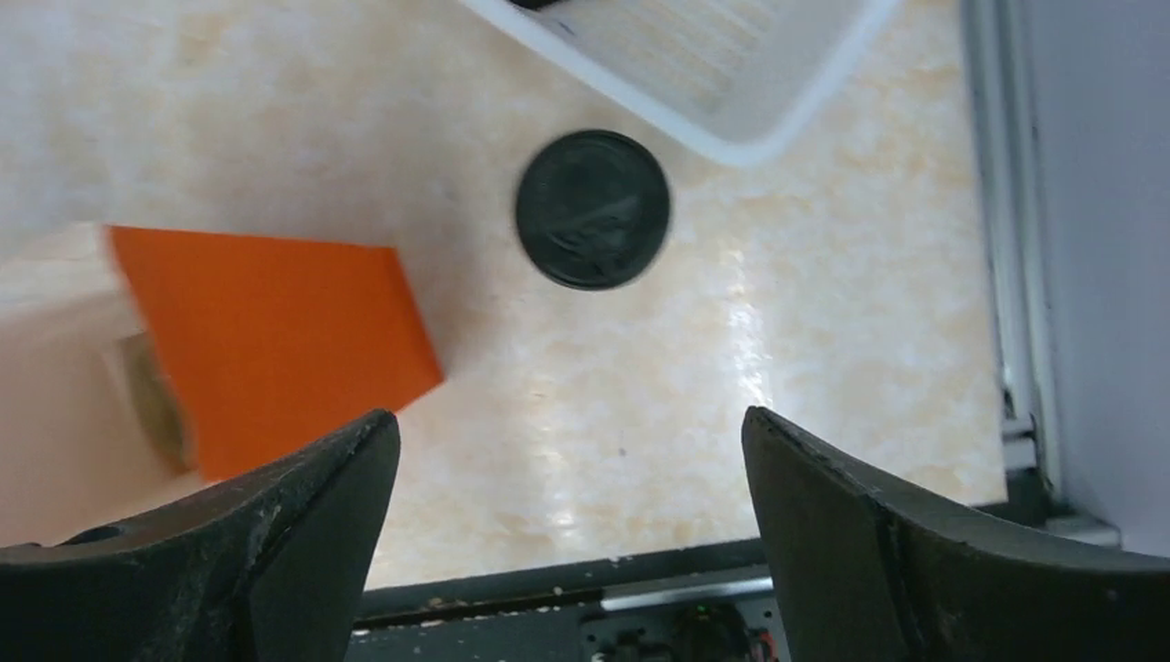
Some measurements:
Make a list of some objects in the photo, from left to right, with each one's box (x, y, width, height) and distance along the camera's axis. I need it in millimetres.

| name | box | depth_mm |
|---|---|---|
| white plastic tray | [462, 0, 438, 166] | 417 |
| black object | [516, 130, 155, 160] | 326 |

